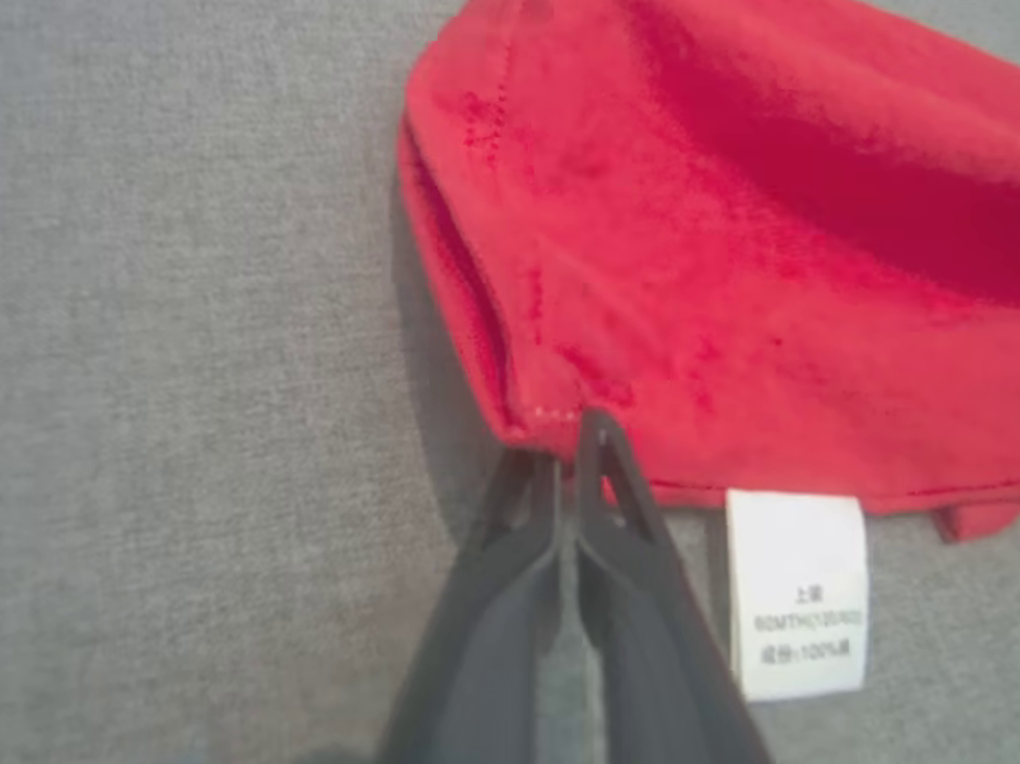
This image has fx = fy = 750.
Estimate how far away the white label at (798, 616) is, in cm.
12.2
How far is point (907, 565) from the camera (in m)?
0.142
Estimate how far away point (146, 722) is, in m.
0.096
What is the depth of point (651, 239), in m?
0.144
